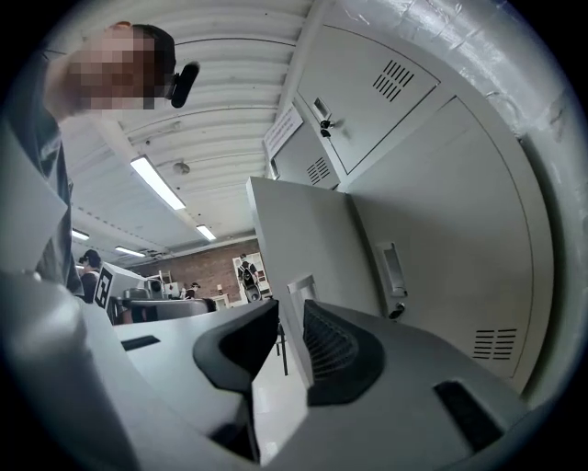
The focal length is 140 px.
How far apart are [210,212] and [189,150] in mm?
1924

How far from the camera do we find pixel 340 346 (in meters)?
0.06

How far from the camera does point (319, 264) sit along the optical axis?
0.626 ft

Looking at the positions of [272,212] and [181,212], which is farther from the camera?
[181,212]

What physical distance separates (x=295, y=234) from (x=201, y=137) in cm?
201.4

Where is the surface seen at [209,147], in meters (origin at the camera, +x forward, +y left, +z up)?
(1.526, 1.147, 1.144)

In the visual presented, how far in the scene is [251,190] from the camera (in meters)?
0.17

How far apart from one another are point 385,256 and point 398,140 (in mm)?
221

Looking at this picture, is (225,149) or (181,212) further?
(181,212)

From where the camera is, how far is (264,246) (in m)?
0.15

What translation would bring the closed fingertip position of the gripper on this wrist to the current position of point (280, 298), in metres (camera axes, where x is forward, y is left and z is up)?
(0.036, 0.007, -0.019)

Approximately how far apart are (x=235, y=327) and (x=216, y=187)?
113.14 inches

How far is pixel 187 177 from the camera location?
72.33 inches

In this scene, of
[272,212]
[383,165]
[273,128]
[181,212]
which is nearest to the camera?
[272,212]

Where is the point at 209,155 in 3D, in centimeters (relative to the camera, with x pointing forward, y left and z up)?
(165.8, 121.9, 109.7)

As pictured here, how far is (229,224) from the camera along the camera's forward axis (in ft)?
13.65

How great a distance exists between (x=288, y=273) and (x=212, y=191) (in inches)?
115.45

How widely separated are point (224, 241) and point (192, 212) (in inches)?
77.32

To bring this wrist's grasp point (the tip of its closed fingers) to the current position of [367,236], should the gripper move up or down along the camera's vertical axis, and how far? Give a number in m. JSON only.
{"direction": "up", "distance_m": 0.043}

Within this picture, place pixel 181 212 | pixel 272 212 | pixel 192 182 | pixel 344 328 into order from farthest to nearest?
pixel 181 212
pixel 192 182
pixel 272 212
pixel 344 328

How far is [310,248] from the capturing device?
0.19m

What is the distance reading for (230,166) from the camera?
204.4 centimetres

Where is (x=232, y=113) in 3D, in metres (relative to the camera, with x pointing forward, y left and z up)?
(1.218, 0.698, 1.358)

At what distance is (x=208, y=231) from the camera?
3.35 metres

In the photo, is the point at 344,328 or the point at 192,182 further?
the point at 192,182

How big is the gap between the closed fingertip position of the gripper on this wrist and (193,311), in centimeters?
10.7

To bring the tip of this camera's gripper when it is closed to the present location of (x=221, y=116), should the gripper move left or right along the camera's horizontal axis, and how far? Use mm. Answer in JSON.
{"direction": "left", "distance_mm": 815}
